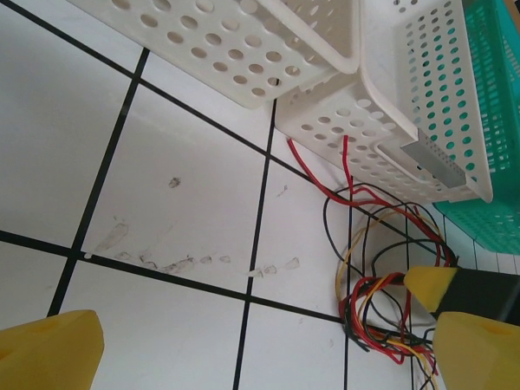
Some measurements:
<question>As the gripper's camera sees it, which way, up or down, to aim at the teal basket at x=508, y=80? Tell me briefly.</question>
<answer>Up from the camera's view.</answer>
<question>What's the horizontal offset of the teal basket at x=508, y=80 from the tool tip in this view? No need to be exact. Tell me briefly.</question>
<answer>0.27m to the right or so.</answer>
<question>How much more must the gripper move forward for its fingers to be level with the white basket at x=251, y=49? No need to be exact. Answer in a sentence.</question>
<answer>It's 0.13m.</answer>
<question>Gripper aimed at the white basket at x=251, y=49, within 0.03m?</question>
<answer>no</answer>
